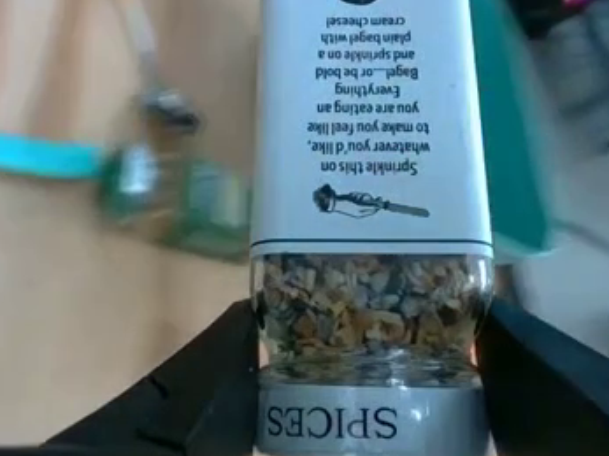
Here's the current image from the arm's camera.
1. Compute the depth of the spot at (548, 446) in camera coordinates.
Approximately 74mm.
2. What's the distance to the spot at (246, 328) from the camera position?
Approximately 92mm.
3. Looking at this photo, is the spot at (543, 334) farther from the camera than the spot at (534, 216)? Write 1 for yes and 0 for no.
0
